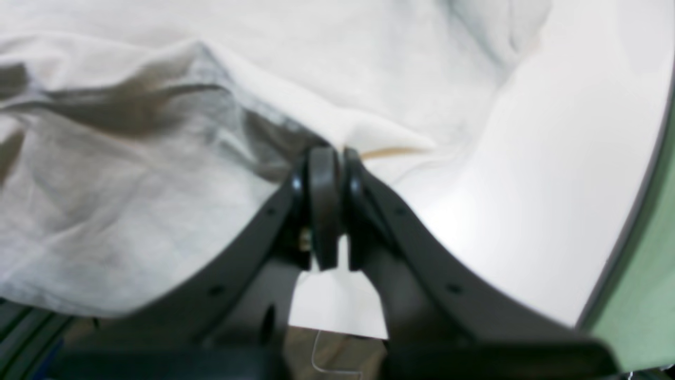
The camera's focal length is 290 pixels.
* **the surface at (335, 351) or the surface at (556, 59) in front:** The surface at (556, 59)
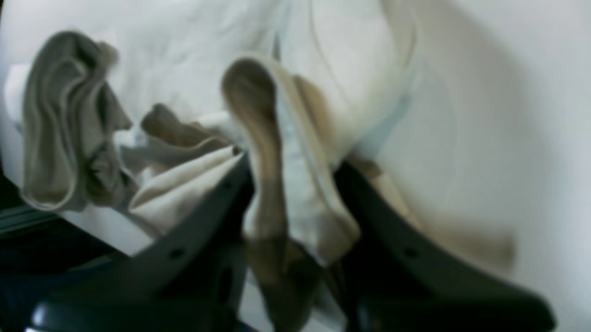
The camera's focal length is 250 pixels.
* **the surface at (413, 212) or the surface at (162, 267) in front:** The surface at (162, 267)
